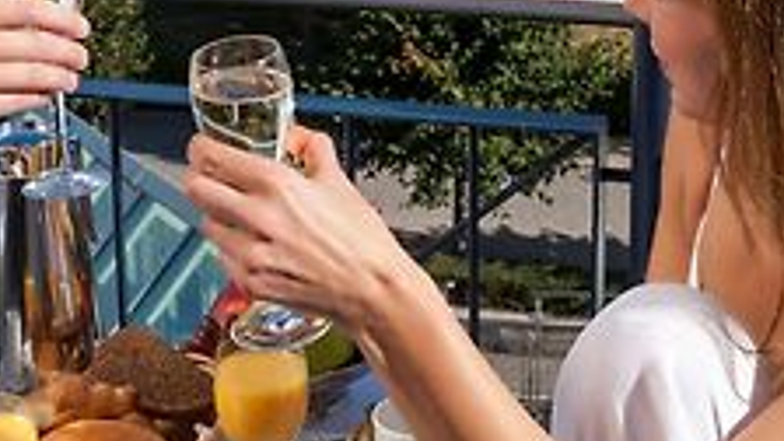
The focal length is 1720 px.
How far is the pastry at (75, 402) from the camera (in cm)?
157.9
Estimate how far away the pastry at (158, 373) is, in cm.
162.6
